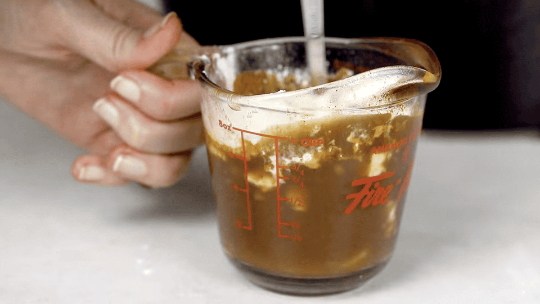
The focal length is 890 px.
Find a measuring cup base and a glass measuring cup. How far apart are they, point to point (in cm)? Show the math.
Measuring cup base: pixel (308, 282), depth ≈ 35.1 cm
Glass measuring cup: pixel (313, 156), depth ≈ 32.9 cm
Gap in the image plane ≈ 5.0 cm
Depth gap = 35.1 - 32.9 = 2.2 cm
Straight-line distance = √(gap in the image plane² + depth gap²) = √(5.0² + 2.2²) = 5.5 cm
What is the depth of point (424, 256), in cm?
40.0
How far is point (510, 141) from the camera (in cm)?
52.4
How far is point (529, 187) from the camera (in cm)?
46.7
